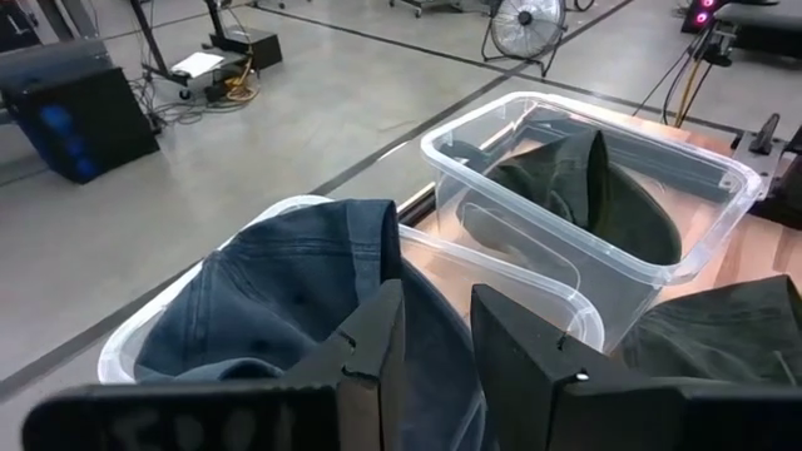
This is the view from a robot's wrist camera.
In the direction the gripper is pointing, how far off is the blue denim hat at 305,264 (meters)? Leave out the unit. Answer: 0.170
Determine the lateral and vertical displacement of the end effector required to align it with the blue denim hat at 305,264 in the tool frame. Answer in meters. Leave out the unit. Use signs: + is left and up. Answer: [0.083, -0.069]
